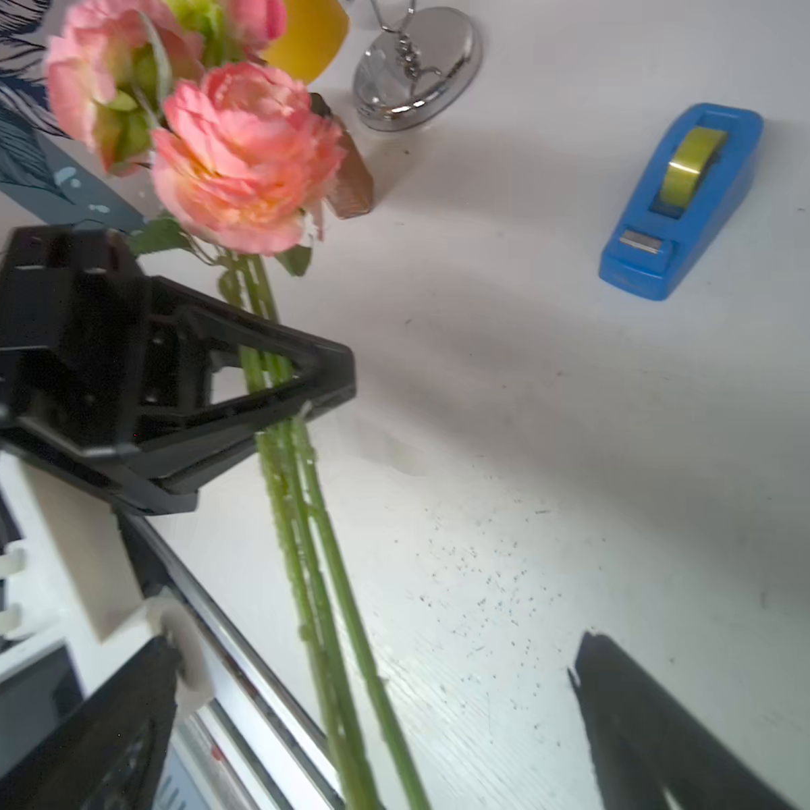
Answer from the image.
[INFO] the blue tape dispenser @ (695, 181) - width: 6.2 cm
[INFO] the pink rose @ (250, 153) or the blue tape dispenser @ (695, 181) in front: the pink rose
